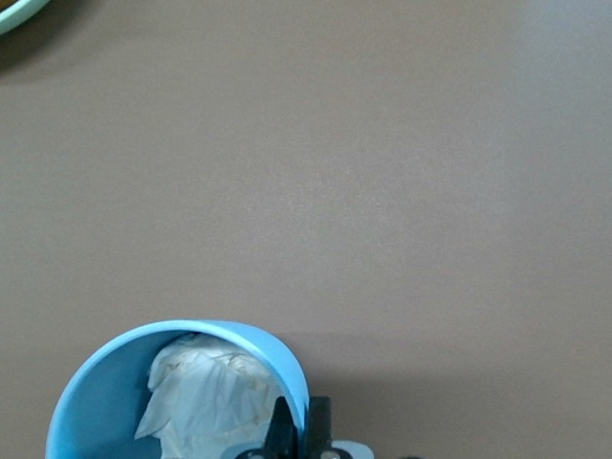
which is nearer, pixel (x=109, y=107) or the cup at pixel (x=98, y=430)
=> The cup at pixel (x=98, y=430), I think.
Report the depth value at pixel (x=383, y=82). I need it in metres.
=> About 0.254 m.
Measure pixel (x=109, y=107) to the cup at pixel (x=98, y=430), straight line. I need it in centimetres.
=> Estimated: 17.3 cm.
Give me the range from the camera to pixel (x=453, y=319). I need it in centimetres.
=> Close to 23.5 cm.
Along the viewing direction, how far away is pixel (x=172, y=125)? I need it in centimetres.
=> 25.7 cm or so.
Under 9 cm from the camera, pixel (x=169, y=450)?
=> Nope.
